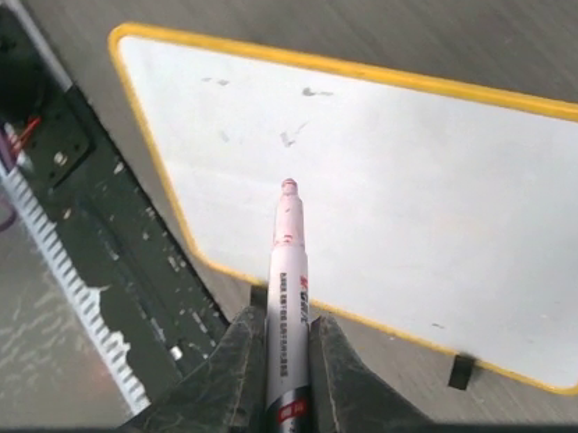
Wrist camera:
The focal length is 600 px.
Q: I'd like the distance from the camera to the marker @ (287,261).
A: 151 mm
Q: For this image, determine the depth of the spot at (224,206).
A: 414 mm
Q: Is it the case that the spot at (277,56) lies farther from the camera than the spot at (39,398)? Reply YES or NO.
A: NO
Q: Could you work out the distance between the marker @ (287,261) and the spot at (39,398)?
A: 529 mm
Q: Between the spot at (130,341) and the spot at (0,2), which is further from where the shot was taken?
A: the spot at (0,2)
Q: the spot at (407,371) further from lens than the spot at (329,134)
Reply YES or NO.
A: YES
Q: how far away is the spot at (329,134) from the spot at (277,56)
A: 47 mm
